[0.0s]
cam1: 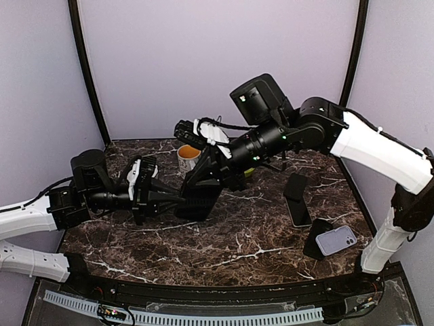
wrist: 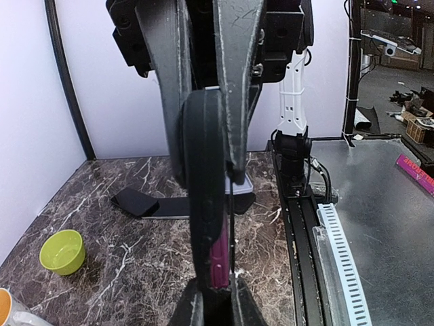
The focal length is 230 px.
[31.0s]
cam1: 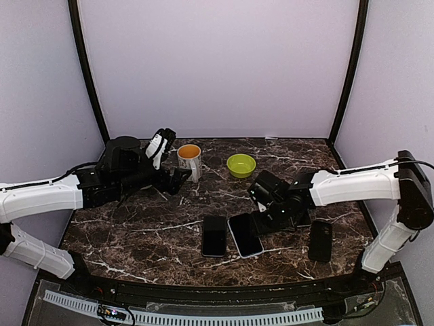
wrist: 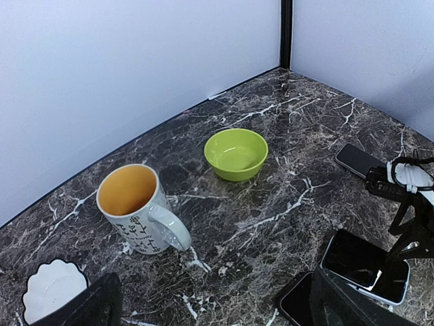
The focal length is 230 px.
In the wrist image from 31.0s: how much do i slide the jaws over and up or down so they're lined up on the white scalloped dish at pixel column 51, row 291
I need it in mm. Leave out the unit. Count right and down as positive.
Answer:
[-269, 220]
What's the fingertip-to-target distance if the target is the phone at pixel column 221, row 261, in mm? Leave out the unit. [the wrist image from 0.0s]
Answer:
30
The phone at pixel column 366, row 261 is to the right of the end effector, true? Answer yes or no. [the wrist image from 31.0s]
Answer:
Yes.
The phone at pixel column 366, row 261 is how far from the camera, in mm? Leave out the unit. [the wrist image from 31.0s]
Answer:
268
